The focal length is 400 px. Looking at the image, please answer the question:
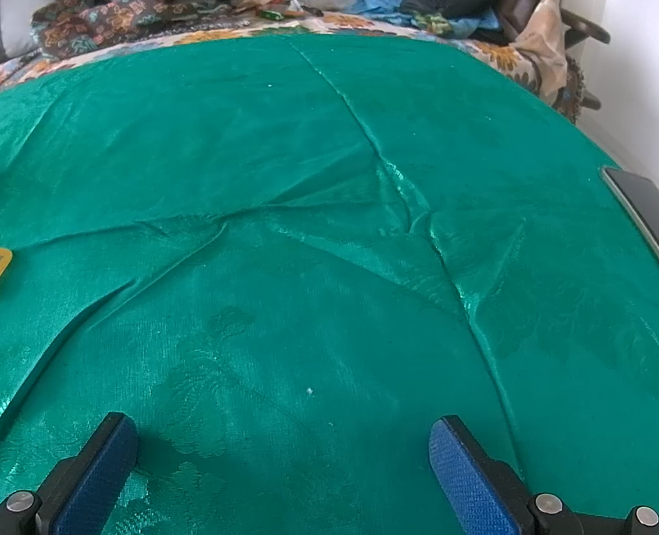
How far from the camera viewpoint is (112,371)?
118 millimetres

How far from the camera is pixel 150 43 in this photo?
67.9 cm

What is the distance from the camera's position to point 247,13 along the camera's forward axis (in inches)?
31.95

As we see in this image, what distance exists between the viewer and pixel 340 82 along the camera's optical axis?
1.008ft

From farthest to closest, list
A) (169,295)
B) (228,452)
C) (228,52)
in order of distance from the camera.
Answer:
(228,52) > (169,295) > (228,452)

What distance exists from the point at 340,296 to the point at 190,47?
392 millimetres

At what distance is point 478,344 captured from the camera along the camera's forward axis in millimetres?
140

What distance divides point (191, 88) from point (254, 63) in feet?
0.256

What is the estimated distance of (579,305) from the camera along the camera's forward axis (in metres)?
0.161

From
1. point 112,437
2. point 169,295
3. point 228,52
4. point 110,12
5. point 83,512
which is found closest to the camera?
point 83,512

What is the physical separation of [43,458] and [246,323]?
8.8 cm

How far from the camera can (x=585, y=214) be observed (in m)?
0.216

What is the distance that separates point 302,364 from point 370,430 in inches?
1.25

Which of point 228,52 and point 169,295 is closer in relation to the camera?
point 169,295

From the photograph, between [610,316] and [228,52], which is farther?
[228,52]

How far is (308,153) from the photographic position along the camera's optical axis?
8.65 inches

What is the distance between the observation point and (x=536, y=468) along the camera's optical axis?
0.353ft

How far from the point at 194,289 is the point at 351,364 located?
6.7 centimetres

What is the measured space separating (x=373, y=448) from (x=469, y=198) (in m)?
0.146

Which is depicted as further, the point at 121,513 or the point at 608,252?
the point at 608,252

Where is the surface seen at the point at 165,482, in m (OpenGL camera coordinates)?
(-0.047, -0.063, -0.096)

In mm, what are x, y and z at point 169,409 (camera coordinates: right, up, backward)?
(-50, -45, -112)

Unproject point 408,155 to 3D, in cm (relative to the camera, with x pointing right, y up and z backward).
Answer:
(4.8, 6.8, -22.9)
